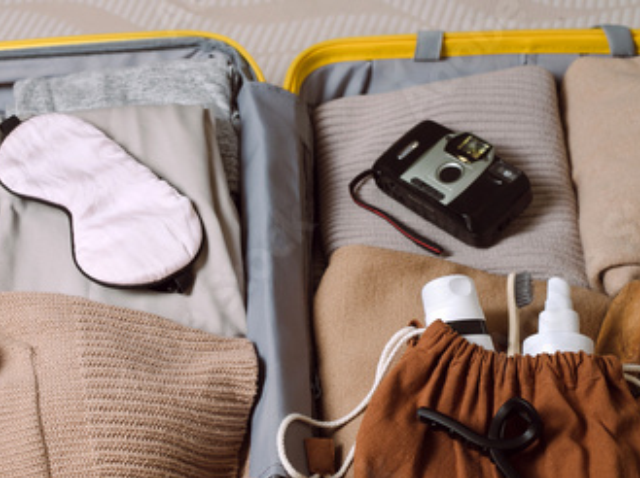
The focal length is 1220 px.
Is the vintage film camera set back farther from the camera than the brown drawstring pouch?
Yes
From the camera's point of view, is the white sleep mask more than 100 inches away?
No
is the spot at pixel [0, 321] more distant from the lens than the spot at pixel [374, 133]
No
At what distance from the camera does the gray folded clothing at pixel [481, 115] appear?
42.1 inches
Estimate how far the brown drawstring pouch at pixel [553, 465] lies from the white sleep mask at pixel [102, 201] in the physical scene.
16.5 inches
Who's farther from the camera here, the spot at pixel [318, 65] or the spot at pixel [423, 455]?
The spot at pixel [318, 65]
